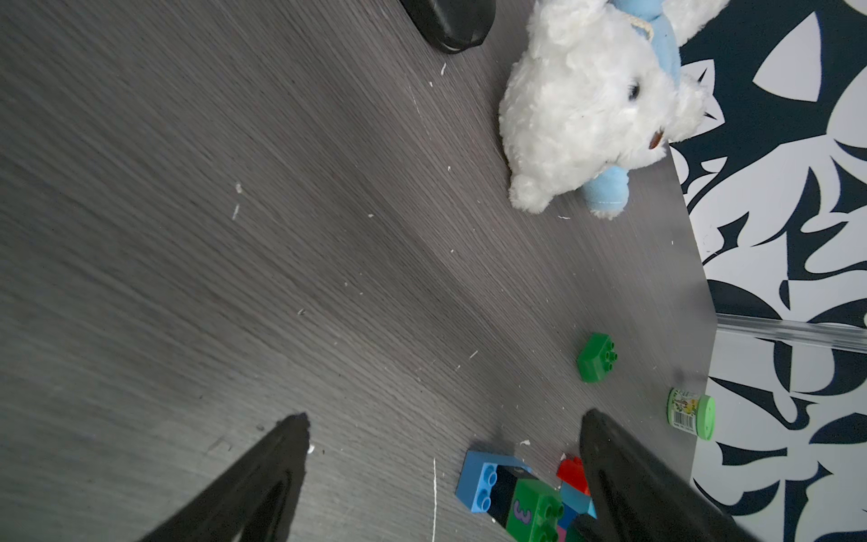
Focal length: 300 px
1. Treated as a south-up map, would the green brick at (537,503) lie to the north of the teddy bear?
Yes
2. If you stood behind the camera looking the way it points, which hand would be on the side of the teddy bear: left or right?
Right
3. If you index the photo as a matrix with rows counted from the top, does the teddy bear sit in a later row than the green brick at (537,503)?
No
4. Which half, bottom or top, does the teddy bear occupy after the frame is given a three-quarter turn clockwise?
Top
